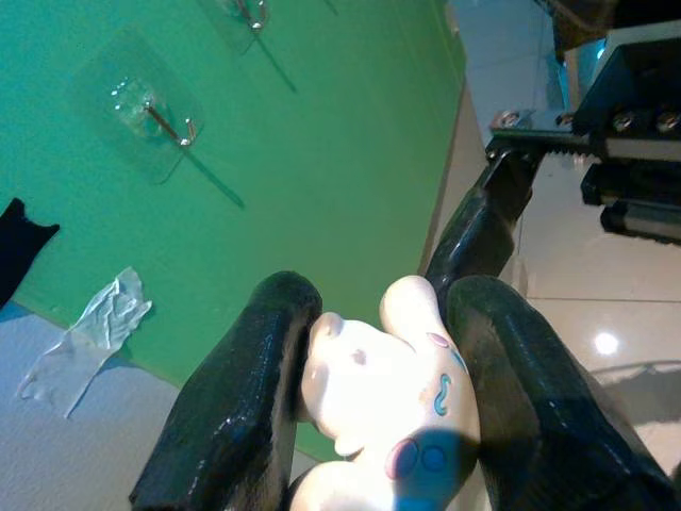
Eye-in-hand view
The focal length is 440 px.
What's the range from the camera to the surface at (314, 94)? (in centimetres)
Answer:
35.0
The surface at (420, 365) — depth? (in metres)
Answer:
0.081
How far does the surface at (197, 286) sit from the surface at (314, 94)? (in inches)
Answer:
7.5
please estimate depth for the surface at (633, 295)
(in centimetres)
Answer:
98.5
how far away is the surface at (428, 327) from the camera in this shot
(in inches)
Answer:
3.6
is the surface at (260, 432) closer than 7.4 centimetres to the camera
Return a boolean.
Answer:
True
